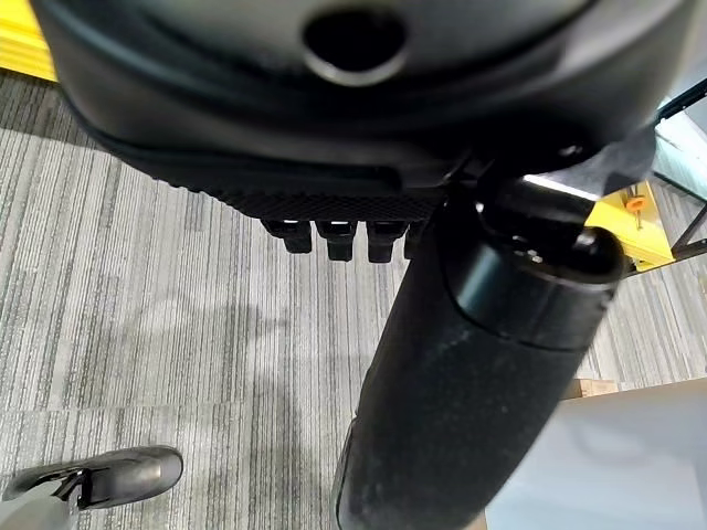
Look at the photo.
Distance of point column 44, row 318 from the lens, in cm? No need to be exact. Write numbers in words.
forty-seven centimetres
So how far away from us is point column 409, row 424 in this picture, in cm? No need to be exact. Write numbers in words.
eight centimetres
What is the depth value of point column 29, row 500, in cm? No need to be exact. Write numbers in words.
thirty-five centimetres
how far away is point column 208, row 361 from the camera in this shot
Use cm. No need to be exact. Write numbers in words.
fifty-four centimetres
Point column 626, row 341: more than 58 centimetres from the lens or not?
yep
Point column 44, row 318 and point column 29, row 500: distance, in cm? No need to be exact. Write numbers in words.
twenty-four centimetres
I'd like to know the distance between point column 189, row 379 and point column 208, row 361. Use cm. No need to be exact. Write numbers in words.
four centimetres
